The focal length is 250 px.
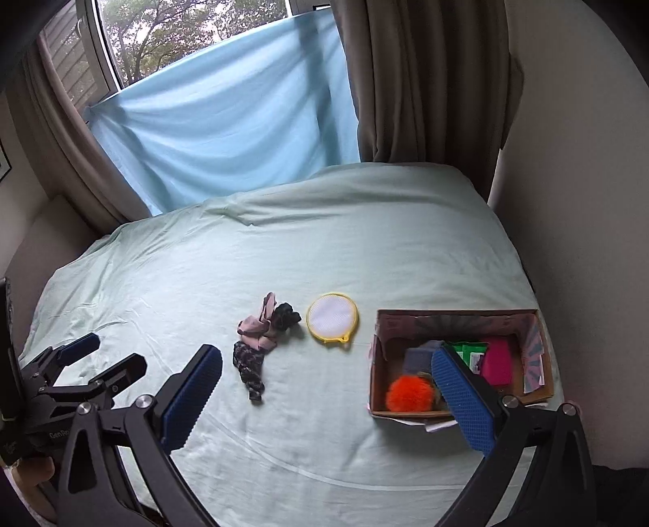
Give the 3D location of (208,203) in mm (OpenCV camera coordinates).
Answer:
(-415, -265, 793)

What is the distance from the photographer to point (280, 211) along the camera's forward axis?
682 mm

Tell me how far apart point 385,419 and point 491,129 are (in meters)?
0.866

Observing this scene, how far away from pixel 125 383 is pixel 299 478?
0.338 m

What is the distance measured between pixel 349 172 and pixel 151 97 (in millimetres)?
874

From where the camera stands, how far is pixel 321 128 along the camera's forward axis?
2.730 feet

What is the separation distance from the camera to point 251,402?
41.2 cm

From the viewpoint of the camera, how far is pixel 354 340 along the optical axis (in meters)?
0.449

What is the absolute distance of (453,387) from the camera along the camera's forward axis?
0.284ft

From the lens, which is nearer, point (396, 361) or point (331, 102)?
point (396, 361)

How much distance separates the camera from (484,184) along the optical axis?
2.417 ft

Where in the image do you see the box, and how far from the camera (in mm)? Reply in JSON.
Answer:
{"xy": [379, 365], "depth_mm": 352}

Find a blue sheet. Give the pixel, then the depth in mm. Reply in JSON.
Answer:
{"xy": [227, 130], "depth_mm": 797}

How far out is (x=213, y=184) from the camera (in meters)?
0.982

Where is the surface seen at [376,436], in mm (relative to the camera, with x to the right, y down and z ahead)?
(84, 256, 336)

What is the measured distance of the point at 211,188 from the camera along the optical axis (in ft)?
3.276

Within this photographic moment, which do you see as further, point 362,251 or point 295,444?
point 362,251

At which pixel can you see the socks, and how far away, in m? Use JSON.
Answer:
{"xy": [260, 345], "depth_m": 0.463}

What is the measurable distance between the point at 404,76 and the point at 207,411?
37.69 inches
